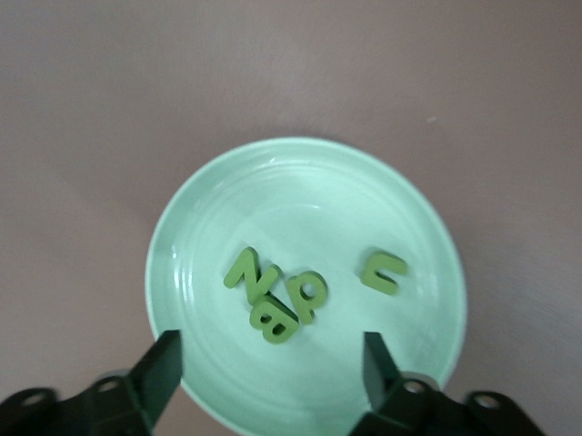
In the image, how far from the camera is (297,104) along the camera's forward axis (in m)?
0.228

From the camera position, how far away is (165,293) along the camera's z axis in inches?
9.60

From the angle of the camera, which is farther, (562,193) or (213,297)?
(213,297)

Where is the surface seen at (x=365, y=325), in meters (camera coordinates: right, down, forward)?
(0.047, 0.068, 0.231)

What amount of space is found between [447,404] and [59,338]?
1.000ft

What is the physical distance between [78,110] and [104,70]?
1.41 inches

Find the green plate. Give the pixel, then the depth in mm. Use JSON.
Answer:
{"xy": [181, 236], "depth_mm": 238}

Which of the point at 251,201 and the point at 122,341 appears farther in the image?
the point at 122,341

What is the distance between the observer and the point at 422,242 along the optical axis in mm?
210

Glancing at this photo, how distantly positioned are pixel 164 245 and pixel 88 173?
9.0 cm

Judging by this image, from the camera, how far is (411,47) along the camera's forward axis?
210 millimetres

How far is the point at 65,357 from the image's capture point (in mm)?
290

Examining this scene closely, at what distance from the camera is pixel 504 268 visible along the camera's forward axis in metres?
0.216

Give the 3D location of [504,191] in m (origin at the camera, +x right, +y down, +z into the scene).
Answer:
(0.127, -0.019, 0.211)

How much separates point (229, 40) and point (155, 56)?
0.054m

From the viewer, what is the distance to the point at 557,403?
221 millimetres

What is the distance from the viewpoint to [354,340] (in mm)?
233

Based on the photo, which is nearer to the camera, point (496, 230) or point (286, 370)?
point (496, 230)
